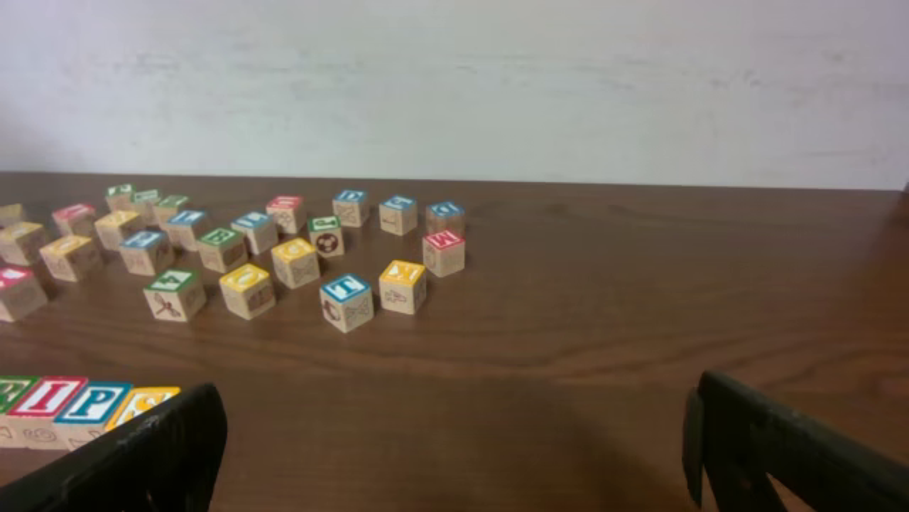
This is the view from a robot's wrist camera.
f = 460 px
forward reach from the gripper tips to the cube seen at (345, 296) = 0.233 metres
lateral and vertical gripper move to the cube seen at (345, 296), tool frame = left by 0.081 metres, then down by 0.104 metres
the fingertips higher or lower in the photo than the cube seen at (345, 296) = lower
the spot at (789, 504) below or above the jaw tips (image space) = below
